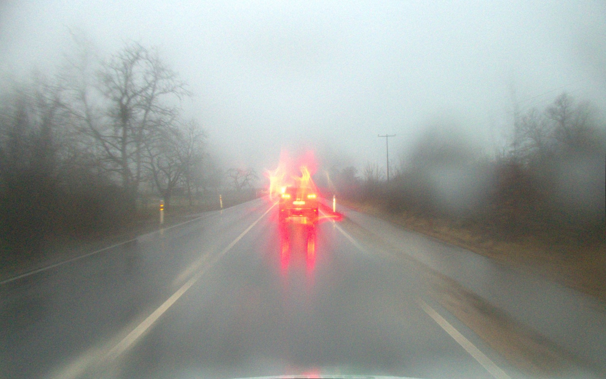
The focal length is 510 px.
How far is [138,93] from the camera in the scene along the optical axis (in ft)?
83.8

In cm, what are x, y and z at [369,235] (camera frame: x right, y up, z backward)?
(219, -166, -1824)

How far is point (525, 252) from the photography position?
1314 centimetres

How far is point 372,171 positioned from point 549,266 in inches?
1292

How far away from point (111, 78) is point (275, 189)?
571 inches

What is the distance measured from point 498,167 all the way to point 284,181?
867cm

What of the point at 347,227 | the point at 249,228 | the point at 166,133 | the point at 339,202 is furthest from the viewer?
the point at 339,202

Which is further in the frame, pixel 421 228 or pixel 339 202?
pixel 339 202

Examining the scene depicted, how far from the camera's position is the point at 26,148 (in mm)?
16503

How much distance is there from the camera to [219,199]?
41963 millimetres

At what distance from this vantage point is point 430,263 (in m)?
11.3

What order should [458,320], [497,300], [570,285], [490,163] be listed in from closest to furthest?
[458,320], [497,300], [570,285], [490,163]

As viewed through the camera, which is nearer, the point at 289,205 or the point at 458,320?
the point at 458,320

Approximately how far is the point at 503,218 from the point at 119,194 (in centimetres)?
2011

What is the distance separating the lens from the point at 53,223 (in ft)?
57.9

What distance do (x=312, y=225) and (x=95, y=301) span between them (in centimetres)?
1457

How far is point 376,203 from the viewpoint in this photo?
40494 mm

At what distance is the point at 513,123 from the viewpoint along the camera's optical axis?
16270 mm

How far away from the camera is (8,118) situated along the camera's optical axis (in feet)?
52.2

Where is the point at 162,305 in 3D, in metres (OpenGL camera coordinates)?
(-1.87, -1.46, -6.55)

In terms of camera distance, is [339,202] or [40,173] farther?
[339,202]

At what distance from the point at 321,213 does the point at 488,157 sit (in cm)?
742

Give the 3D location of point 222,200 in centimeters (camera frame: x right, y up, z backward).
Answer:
(-702, -106, -4189)
